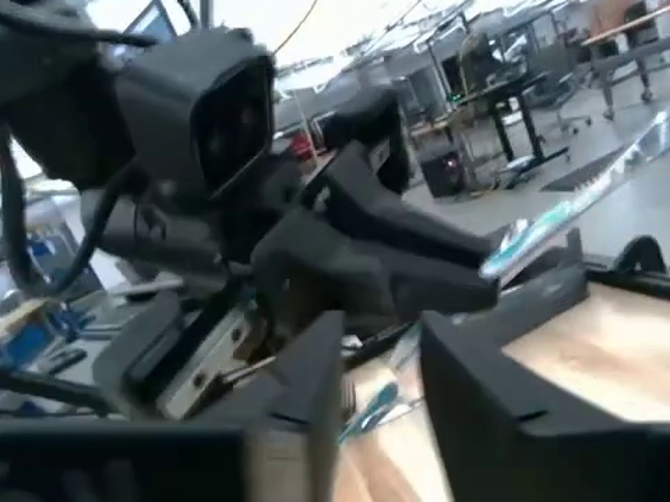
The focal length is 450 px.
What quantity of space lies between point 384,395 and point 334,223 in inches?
14.53

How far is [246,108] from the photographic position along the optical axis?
0.174m

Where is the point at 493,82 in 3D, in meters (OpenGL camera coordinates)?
(1.585, 1.683, -4.488)

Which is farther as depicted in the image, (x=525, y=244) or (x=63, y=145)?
(x=63, y=145)

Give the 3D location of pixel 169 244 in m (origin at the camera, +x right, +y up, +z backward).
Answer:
(-0.074, 0.003, -0.203)

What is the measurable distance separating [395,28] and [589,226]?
2832 mm

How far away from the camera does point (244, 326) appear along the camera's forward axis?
0.536 ft

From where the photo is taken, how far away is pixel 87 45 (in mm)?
177

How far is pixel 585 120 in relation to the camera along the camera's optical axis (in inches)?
188.13

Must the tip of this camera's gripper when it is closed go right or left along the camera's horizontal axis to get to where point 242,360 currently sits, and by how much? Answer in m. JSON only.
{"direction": "left", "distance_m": 0.046}

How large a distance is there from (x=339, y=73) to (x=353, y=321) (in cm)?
474.2

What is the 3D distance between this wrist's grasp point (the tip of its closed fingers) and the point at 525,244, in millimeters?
70

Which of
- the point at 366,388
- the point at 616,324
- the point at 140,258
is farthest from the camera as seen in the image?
the point at 366,388

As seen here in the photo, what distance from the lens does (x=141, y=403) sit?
0.131 meters

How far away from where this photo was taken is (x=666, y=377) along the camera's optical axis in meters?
0.367

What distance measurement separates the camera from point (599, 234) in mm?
2720

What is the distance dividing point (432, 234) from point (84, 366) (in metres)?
1.030

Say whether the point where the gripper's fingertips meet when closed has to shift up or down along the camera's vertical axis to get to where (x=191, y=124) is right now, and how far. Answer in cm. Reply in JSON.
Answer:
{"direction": "up", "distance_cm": 6.2}

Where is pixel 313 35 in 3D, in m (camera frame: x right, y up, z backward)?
(-0.212, 2.123, -4.444)

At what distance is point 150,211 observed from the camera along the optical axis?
0.204m

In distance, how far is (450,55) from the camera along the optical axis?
4548 millimetres

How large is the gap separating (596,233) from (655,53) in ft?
9.886

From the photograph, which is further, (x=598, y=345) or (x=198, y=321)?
(x=598, y=345)

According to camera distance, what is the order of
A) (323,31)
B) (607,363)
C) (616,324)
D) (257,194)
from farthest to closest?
(323,31)
(616,324)
(607,363)
(257,194)

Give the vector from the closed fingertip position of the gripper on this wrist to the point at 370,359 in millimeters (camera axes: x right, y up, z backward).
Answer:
(36, -128, -502)

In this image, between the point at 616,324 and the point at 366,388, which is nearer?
the point at 616,324

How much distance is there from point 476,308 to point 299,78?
4709 mm
